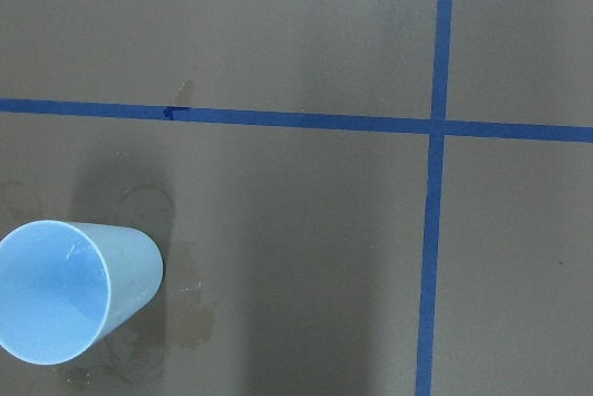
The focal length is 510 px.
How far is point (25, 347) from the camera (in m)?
0.29
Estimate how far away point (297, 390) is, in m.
0.34
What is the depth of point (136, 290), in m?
0.32
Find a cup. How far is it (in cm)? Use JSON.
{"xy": [74, 280], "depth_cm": 34.7}
